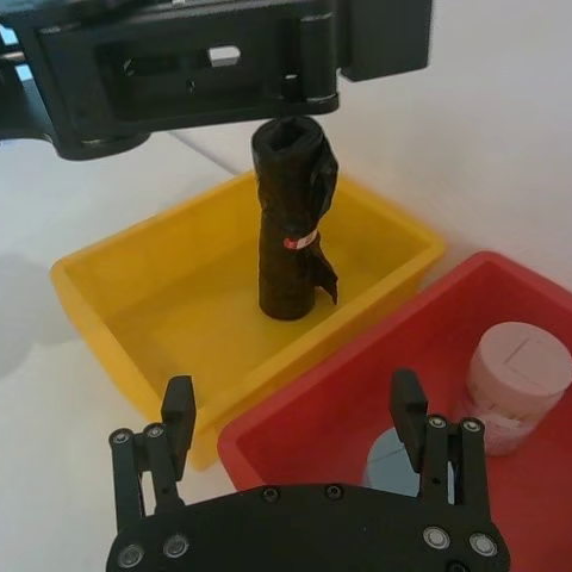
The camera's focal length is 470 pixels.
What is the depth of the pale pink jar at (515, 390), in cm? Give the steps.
Real span ≈ 5.1 cm
Edge pixels: (474, 353), (545, 416)
Span in pixels = √((545 − 474)² + (416 − 353)²) = 95 px
Depth = focal length × real span / span in pixels = 470 × 5.1 / 95 = 25.2 cm
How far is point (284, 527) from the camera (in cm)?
10.6
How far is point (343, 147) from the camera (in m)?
0.402
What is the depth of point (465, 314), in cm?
34.9
